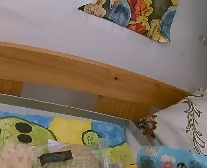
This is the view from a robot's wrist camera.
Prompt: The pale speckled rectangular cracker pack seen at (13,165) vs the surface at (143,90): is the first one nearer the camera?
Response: yes

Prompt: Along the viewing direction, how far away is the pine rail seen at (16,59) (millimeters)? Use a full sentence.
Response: From where the picture was taken, the pine rail seen at (16,59) is about 278 millimeters away.

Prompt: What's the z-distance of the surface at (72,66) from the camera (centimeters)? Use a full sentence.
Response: The camera sees the surface at (72,66) at a depth of 32.0 centimeters.

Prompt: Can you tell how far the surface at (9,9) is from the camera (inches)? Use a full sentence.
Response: Along the camera's viewing axis, the surface at (9,9) is 12.2 inches out.

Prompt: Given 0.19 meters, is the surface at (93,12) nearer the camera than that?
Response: no

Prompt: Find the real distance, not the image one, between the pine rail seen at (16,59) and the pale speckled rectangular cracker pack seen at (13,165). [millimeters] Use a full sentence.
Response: In the real scene, the pine rail seen at (16,59) and the pale speckled rectangular cracker pack seen at (13,165) are separated by 167 millimeters, point to point.

